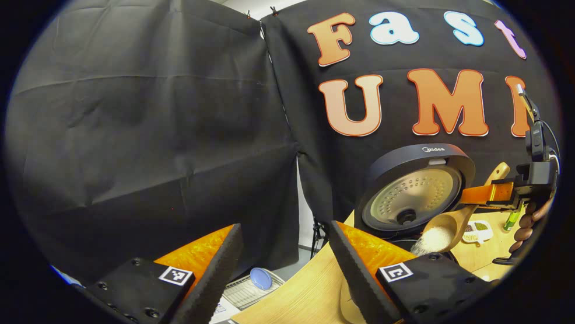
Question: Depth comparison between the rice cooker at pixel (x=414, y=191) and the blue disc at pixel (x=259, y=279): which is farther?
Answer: blue disc

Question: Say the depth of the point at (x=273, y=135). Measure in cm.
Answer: 96.2

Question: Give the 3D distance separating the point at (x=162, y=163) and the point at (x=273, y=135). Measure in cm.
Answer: 60.0

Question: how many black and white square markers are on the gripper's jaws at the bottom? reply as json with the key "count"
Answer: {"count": 2}

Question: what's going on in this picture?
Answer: a gripper with orange and black jaws points toward a wooden table with an open-lidded cooker, in front of black curtains with big colourful letters on them.

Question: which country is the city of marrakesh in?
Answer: morocco

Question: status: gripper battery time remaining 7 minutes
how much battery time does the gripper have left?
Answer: the gripper has 7 minutes of battery time left.

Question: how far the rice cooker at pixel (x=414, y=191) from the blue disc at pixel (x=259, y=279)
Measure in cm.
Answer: 137.5

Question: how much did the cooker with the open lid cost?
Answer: can't tell from the photo

